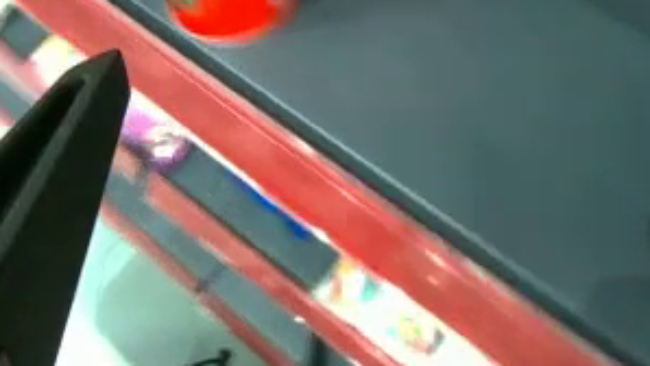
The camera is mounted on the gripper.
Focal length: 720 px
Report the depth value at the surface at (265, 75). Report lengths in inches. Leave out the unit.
13.4
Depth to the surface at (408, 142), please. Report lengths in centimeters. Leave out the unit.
32.2
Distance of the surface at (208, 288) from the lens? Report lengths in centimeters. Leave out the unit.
114.5
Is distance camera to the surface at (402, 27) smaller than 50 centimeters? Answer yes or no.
Yes
